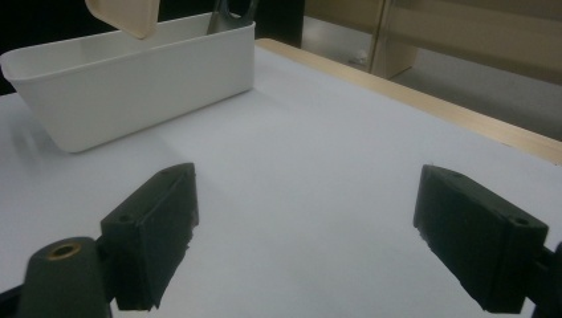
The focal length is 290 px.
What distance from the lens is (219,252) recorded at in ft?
0.75

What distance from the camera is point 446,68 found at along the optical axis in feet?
7.10

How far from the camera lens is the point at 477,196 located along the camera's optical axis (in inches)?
2.82

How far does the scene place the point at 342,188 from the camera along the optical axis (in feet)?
0.93

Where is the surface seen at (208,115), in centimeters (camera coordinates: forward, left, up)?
(38.3, 9.5, 5.8)

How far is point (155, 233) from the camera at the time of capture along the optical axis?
0.07 m

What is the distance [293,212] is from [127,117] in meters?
0.22

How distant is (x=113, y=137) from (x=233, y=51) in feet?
0.60

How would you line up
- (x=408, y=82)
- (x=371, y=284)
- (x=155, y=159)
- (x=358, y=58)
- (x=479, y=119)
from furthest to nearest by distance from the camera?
(x=358, y=58) > (x=408, y=82) > (x=479, y=119) > (x=155, y=159) > (x=371, y=284)

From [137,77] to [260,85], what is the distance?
0.19m

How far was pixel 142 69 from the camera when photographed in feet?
1.03

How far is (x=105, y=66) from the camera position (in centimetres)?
28.9

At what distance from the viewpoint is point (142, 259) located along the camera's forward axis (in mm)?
66

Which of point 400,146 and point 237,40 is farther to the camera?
point 237,40

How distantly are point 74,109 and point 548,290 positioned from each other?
364 millimetres

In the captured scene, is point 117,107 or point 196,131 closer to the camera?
point 117,107

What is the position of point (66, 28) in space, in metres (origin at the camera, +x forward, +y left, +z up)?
(0.613, 0.459, 0.282)
